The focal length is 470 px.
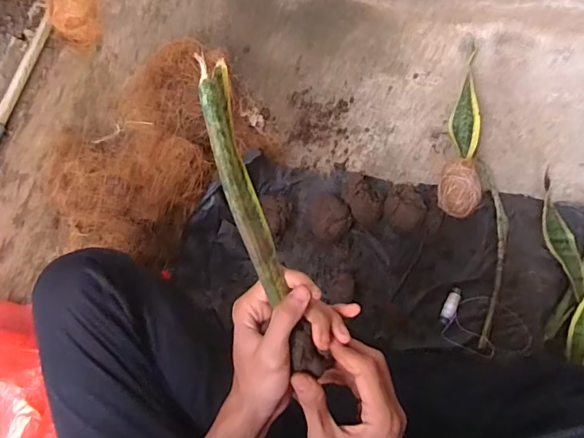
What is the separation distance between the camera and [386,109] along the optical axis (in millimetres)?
863

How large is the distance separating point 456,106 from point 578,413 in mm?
523

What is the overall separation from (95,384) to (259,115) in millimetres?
525

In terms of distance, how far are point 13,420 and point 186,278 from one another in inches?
12.10

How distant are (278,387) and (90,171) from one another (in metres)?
0.56

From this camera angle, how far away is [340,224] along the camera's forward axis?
0.75 metres

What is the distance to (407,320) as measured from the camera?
0.72 metres

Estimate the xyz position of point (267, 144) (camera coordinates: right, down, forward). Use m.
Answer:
(-0.043, -0.126, 0.803)

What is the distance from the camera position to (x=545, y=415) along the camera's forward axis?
52.2cm

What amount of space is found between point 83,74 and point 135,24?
0.477 feet

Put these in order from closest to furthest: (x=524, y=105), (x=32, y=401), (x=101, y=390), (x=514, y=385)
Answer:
(x=101, y=390)
(x=514, y=385)
(x=32, y=401)
(x=524, y=105)

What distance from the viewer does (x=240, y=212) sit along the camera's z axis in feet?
1.06

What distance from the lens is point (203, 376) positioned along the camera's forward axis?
54.1 cm

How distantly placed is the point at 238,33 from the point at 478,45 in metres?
0.45

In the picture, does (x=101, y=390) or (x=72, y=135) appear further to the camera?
(x=72, y=135)

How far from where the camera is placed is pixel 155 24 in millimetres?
921

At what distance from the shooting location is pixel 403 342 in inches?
27.96

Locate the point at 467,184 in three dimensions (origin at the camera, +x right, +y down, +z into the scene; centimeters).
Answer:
(26.4, -5.2, 73.7)

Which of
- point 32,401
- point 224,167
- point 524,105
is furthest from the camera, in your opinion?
point 524,105

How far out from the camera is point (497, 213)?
2.564 feet

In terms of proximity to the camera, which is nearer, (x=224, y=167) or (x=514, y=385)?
(x=224, y=167)

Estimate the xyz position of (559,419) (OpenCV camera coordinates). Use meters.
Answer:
(0.277, 0.209, 0.515)

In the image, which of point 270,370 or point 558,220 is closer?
point 270,370
